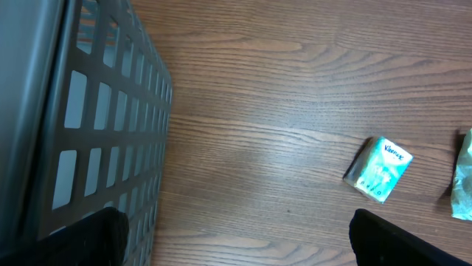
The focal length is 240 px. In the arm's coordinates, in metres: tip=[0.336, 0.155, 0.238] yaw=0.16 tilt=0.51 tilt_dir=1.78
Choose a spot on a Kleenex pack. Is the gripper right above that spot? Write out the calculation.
Kleenex pack: pixel (379, 166)
Spot straight below the gripper: (239, 166)
Error right in the picture ≈ 0.179 m
Error up in the picture ≈ 0.006 m
Picture right, in the arm's axes = (cos(yaw), sin(yaw)) = (cos(0.16), sin(0.16)) = (0.987, 0.159)
Picture up, in the arm's axes = (-sin(yaw), cos(yaw)) = (-0.159, 0.987)
Move = error right × picture right + error up × picture up = 0.179 × (0.987, 0.159) + 0.006 × (-0.159, 0.987) = (0.176, 0.034) m
Target = tip + move = (0.336, 0.155) + (0.176, 0.034) = (0.512, 0.189) m
Distance to move = √(0.176² + 0.034²) = 0.179 m
Lined up (within 0.02 m)? 0.179 ≥ 0.02, so no
